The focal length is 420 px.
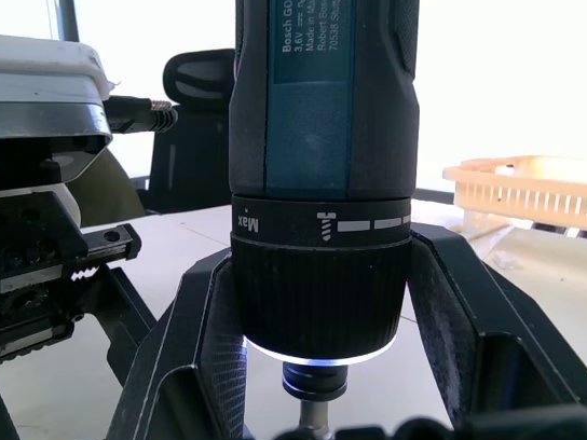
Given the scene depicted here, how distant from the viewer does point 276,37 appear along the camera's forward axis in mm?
72

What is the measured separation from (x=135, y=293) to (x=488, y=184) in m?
0.41

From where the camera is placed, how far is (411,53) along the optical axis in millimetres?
77

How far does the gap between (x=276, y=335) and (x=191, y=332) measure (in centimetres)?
2.2

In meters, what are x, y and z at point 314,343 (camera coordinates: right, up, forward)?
(0.004, -0.024, 0.082)

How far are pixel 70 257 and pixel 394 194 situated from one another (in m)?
0.10

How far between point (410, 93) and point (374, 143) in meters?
0.01

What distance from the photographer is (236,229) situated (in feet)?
0.28

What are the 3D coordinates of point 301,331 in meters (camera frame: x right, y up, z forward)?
(0.002, -0.022, 0.081)

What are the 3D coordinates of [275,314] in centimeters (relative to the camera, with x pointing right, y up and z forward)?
(-0.3, -1.8, 8.2)

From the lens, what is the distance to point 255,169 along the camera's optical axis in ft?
0.25

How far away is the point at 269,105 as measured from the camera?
7.4 cm

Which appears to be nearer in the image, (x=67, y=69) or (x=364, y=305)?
(x=364, y=305)

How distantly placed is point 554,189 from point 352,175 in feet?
1.35

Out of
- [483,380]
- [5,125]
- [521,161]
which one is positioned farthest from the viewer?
[521,161]

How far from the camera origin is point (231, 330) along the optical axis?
0.08 m

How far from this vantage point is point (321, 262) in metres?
0.08

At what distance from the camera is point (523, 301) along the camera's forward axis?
0.217 feet

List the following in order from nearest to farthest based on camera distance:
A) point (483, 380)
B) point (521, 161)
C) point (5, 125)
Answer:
point (483, 380), point (5, 125), point (521, 161)

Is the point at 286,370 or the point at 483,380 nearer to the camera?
the point at 483,380

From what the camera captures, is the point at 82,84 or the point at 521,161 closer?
the point at 82,84

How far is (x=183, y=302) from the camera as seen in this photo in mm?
75

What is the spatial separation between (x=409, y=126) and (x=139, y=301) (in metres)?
0.12
